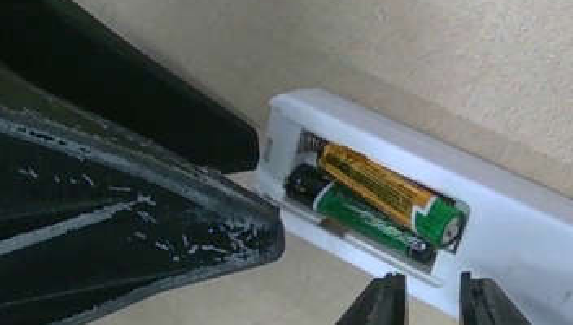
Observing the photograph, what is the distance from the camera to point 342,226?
186mm

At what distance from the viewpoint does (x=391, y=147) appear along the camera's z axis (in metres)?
0.17

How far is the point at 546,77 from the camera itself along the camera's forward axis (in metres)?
0.17

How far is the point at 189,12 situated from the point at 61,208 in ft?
0.31

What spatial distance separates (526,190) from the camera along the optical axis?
164 mm

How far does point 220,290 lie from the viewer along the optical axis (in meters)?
0.24

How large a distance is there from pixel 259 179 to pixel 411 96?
4.7 centimetres

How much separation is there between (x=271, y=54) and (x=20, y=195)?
0.286ft

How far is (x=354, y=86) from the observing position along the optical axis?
0.649 ft

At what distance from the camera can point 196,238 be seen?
161 mm

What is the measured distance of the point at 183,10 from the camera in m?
0.23

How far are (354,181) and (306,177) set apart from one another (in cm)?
1.5

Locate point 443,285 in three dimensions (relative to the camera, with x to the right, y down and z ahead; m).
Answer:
(0.038, 0.030, 0.171)

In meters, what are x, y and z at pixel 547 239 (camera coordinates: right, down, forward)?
(0.059, 0.018, 0.153)

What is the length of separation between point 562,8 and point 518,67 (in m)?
0.02

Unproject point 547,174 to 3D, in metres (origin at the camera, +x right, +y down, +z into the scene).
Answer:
(0.066, 0.003, 0.171)

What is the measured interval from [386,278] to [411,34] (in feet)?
0.24

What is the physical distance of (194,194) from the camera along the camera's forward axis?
15.4cm
